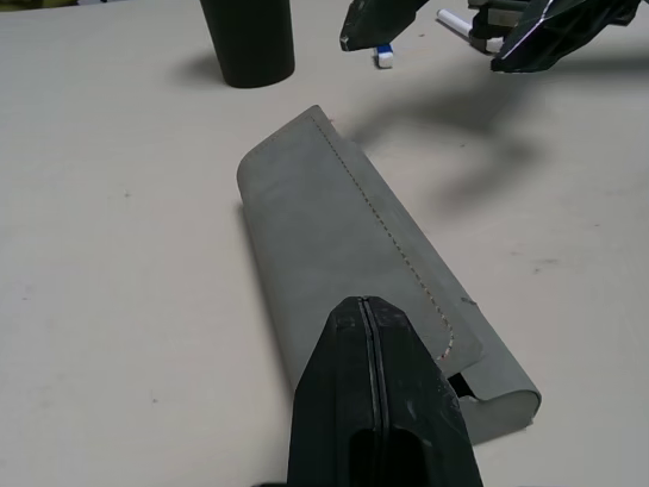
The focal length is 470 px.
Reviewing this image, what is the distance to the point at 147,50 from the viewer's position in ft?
1.56

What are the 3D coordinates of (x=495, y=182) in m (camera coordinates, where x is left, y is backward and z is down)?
(-0.084, -0.231, -0.030)

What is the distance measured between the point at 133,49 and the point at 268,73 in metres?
0.21

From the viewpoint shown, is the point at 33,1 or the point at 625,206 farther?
the point at 33,1

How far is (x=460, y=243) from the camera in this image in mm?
201

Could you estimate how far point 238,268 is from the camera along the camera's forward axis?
0.674 feet

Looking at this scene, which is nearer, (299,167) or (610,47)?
(299,167)

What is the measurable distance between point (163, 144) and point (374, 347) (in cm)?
26.1

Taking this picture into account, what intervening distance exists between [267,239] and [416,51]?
27.2cm

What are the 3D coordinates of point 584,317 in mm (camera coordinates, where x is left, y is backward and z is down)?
(-91, -164, 26)

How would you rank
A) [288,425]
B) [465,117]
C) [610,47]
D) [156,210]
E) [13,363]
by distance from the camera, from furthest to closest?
[610,47]
[465,117]
[156,210]
[13,363]
[288,425]

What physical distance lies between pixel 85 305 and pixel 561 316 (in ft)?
0.62

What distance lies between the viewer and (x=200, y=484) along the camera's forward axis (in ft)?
0.44

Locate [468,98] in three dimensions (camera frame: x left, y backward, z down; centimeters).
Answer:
(-9.3, -30.7, -9.4)

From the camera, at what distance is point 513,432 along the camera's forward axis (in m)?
0.14

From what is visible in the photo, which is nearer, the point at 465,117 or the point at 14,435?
the point at 14,435

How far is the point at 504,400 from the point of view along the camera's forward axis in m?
0.12

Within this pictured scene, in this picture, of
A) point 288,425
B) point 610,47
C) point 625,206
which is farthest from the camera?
point 610,47

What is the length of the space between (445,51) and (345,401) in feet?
1.18

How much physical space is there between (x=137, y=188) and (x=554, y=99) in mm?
256

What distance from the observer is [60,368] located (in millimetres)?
174

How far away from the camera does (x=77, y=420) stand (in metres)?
0.15

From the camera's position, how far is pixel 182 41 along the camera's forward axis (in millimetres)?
487
